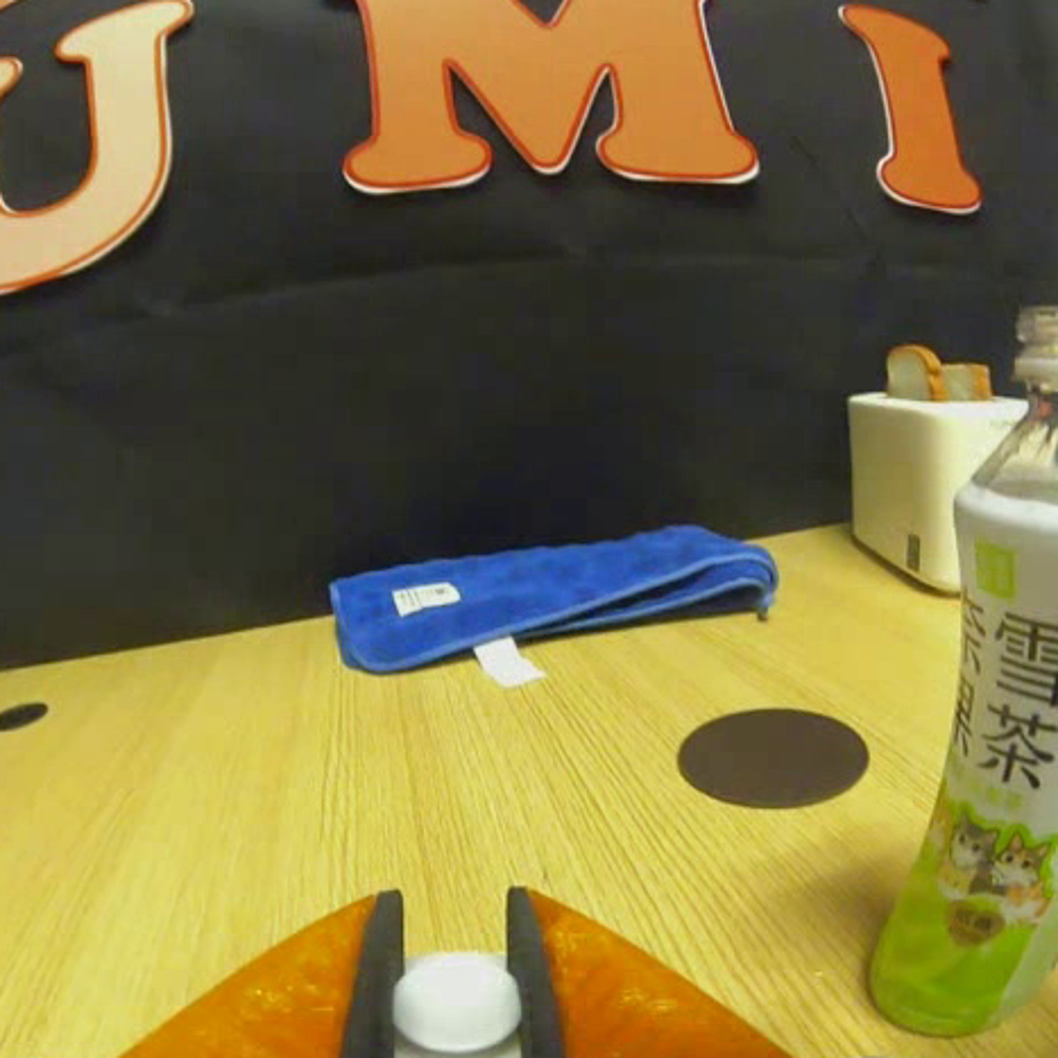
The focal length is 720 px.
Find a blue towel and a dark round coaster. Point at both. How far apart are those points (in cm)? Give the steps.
Blue towel: pixel (567, 585), depth ≈ 60.4 cm
Dark round coaster: pixel (778, 755), depth ≈ 34.3 cm
Offset across the image ≈ 12.9 cm
Depth offset = 60.4 - 34.3 = 26.1 cm
Straight-line distance = √(offset across the image² + depth offset²) = √(12.9² + 26.1²) = 29.1 cm
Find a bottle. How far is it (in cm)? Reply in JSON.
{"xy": [1000, 830], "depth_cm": 12.7}
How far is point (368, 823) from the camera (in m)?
0.360
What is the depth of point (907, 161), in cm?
49.7
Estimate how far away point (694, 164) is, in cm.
49.9
